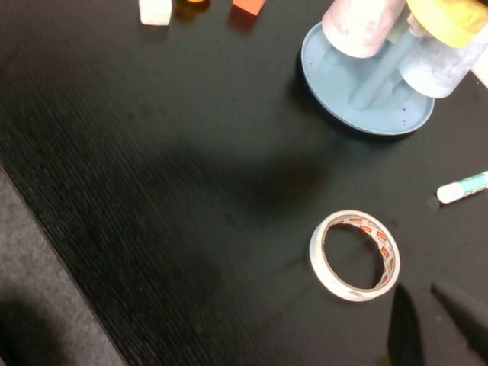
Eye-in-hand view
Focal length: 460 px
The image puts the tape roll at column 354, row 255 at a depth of 479 millimeters.
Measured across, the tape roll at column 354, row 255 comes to 91 millimeters.
